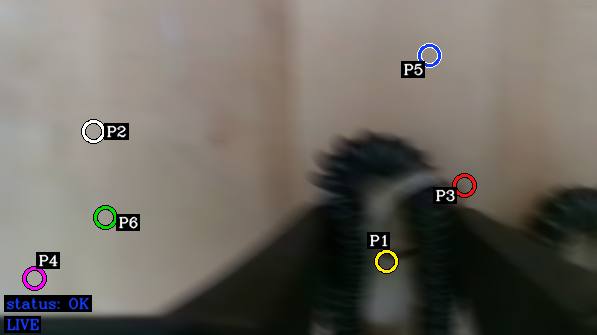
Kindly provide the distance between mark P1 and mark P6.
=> 6.2 centimetres.
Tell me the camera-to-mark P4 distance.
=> 11.1 centimetres.
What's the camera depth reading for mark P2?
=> 10.0 centimetres.
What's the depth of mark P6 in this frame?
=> 10.5 centimetres.
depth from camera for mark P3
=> 9.0 centimetres.
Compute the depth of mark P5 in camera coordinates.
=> 8.6 centimetres.
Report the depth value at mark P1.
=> 9.9 centimetres.
